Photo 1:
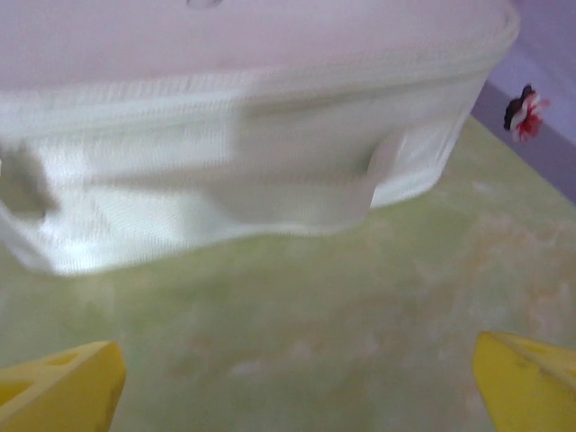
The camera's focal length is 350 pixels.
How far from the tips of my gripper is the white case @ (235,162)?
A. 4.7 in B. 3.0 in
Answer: B. 3.0 in
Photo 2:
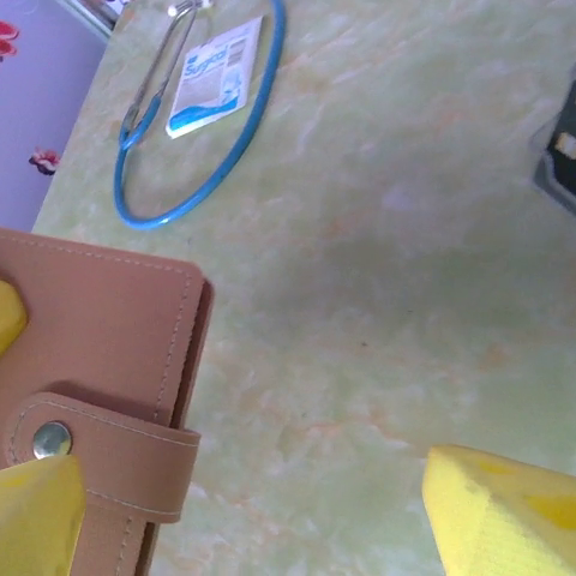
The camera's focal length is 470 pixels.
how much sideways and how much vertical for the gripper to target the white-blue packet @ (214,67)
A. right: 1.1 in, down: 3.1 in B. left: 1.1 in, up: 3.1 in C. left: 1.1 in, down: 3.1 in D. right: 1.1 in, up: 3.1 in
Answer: B. left: 1.1 in, up: 3.1 in
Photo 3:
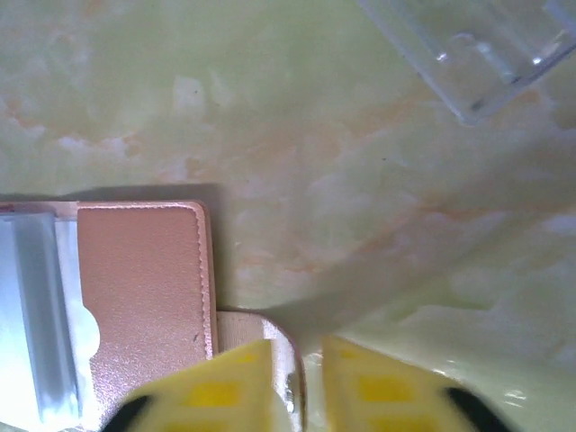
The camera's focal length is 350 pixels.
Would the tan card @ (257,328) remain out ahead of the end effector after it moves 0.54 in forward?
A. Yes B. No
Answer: A. Yes
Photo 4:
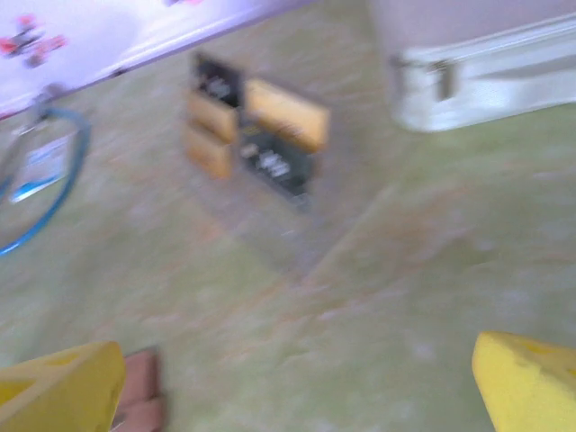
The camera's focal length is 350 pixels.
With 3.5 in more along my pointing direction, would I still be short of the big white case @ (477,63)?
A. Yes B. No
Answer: A. Yes
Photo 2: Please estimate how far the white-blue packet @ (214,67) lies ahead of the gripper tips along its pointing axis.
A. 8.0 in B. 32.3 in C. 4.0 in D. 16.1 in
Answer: D. 16.1 in
